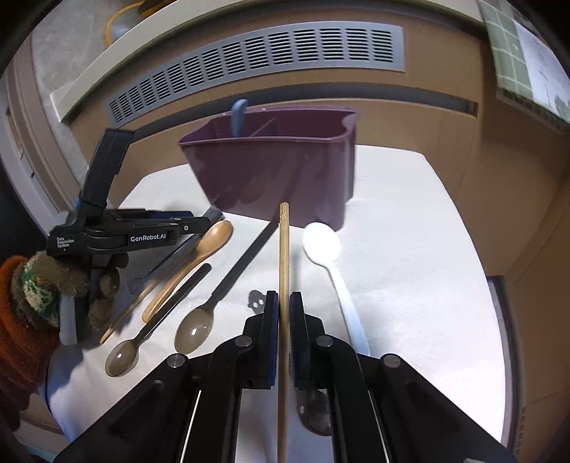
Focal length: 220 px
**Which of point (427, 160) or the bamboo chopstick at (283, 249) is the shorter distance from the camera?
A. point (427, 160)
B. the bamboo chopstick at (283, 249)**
B

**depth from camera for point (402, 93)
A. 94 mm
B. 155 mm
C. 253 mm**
C

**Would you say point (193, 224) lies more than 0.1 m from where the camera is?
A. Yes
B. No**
A

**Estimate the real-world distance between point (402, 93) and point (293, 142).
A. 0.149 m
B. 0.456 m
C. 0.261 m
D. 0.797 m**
C

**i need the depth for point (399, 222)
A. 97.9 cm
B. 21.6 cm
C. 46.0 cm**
B

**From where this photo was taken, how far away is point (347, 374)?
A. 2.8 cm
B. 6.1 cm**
B

